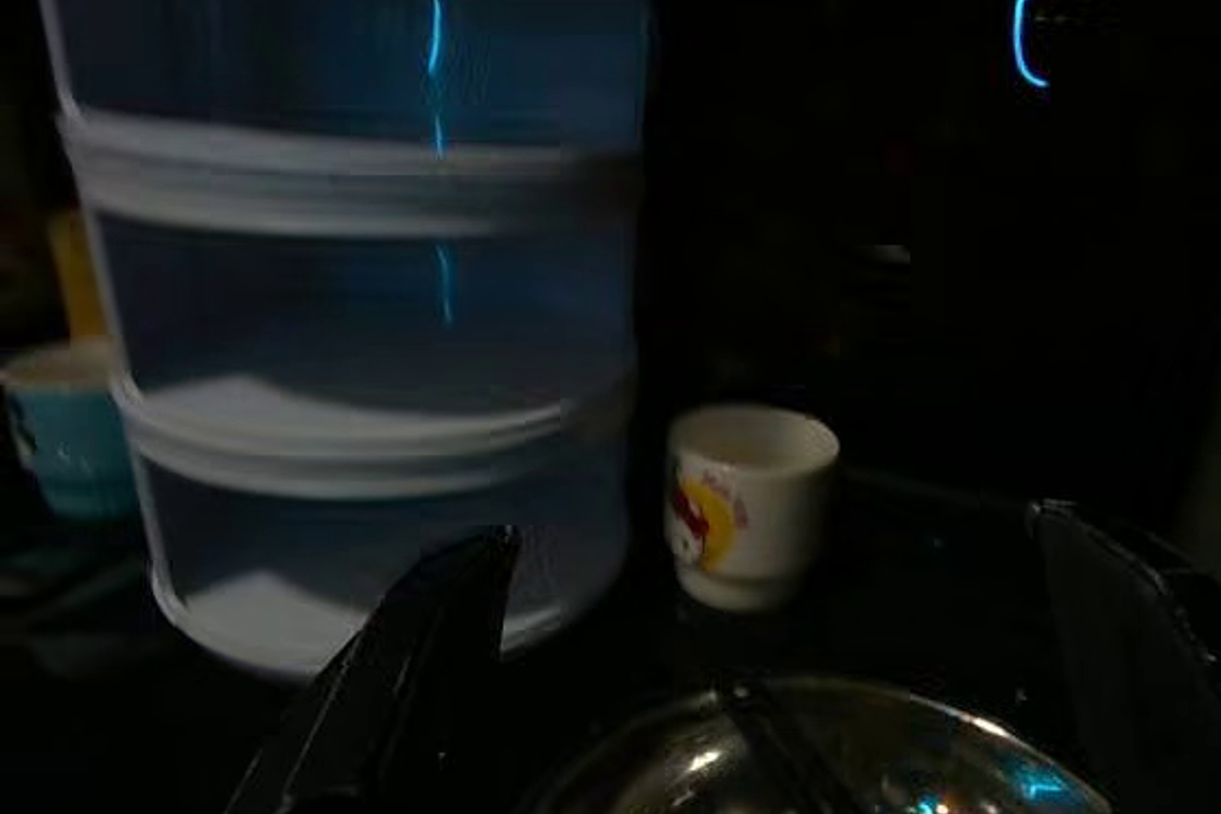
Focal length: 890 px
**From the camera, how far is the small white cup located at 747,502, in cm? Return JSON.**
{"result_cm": 42.7}

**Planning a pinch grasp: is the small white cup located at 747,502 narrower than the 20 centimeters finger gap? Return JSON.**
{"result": true}

